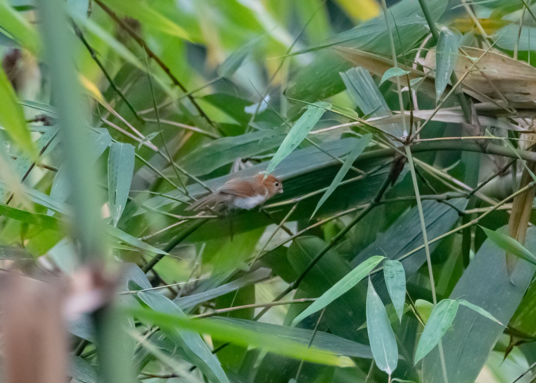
| real distance the spot at pixel (88, 243) to the small brown bird located at (240, 193) | 16.0 inches. |
| estimated depth of the small brown bird located at (240, 193) | 28.7 inches. |
| camera-to-spot at pixel (410, 234) distance | 26.3 inches. |
| spatial distance the spot at pixel (410, 234) to the spot at pixel (504, 258) | 3.6 inches. |
| camera-to-spot at pixel (14, 73) distance | 31.3 inches. |
| depth gap the spot at pixel (504, 258) vs the spot at pixel (88, 243) | 11.3 inches. |
